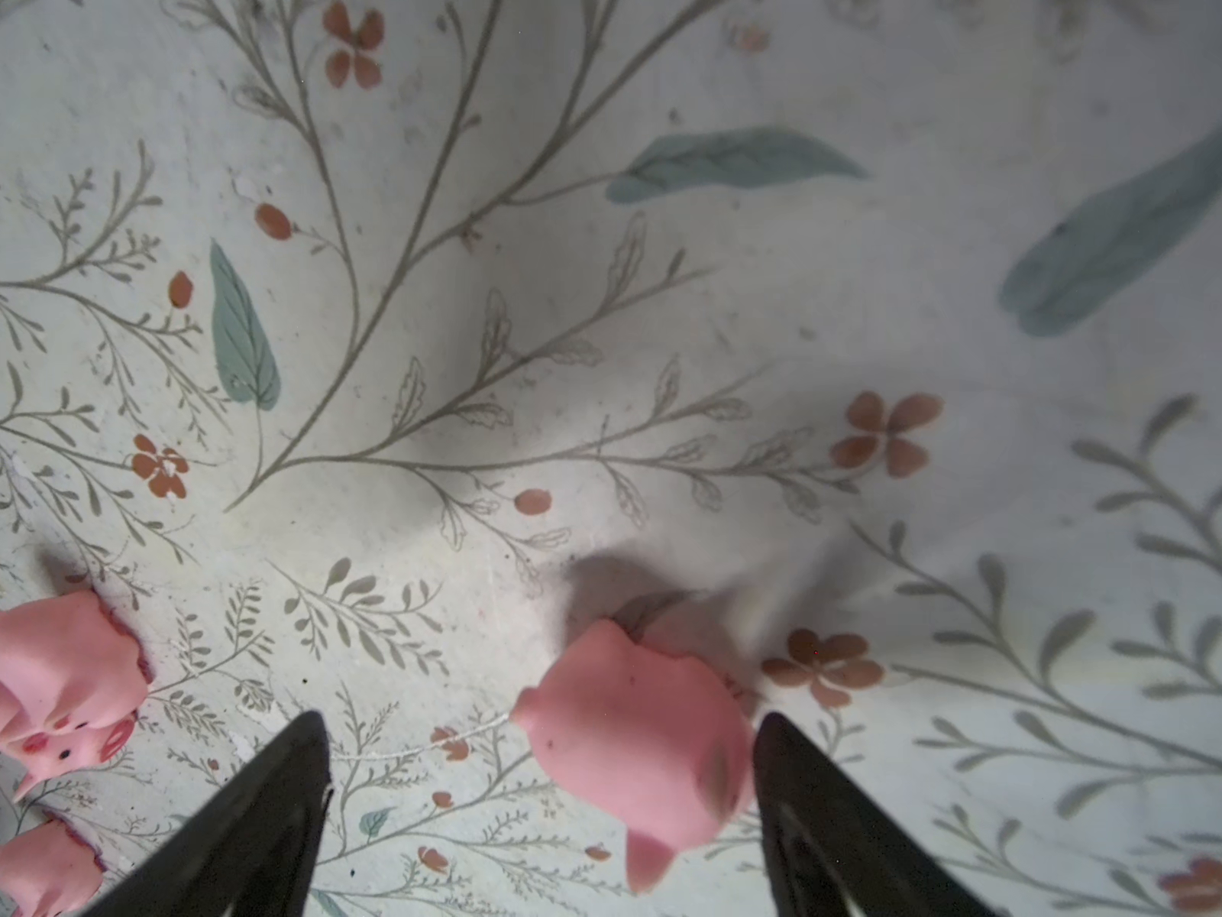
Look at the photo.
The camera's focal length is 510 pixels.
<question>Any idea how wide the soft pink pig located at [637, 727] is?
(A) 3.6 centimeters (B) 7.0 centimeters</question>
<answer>A</answer>
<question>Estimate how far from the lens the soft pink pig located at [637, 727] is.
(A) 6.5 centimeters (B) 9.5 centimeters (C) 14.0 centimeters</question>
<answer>B</answer>
